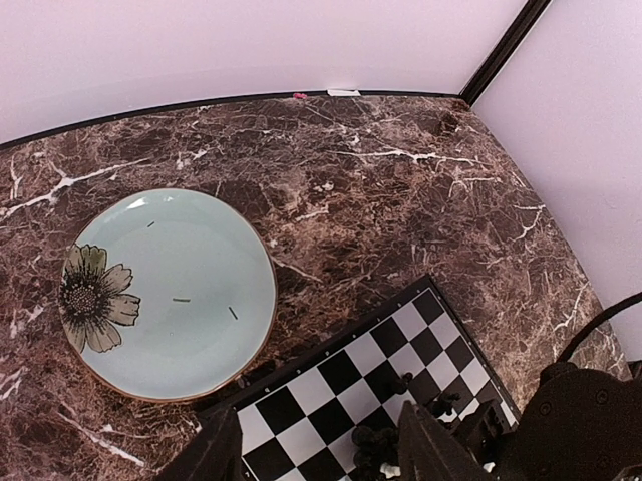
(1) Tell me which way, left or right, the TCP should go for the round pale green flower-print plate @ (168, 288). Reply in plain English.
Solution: Measured against the claw, the round pale green flower-print plate @ (168, 288) lies left.
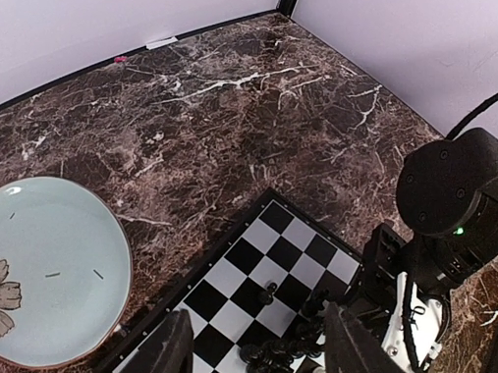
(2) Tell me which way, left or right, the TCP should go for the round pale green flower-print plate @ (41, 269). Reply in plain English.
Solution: Measured against the claw, the round pale green flower-print plate @ (41, 269) lies left.
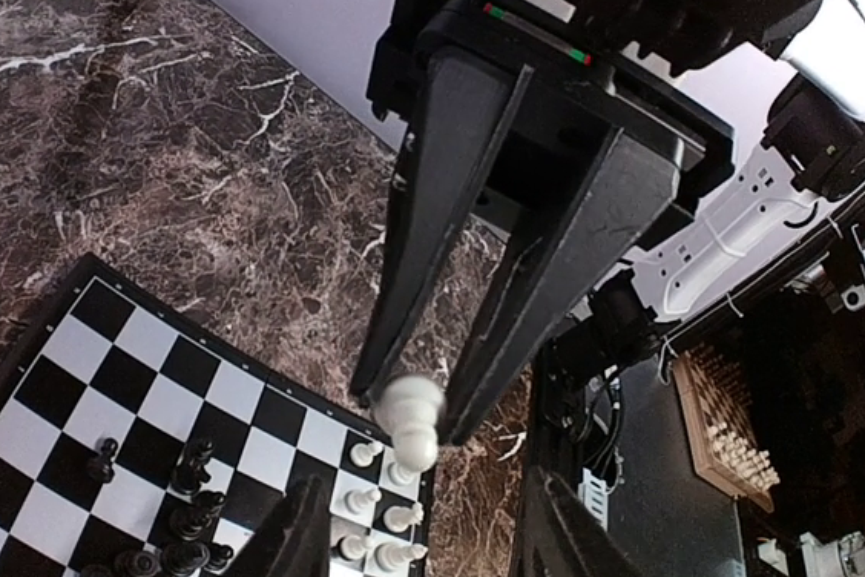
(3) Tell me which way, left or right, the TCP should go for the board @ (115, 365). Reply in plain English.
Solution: Measured against the claw, the board @ (115, 365) lies left.
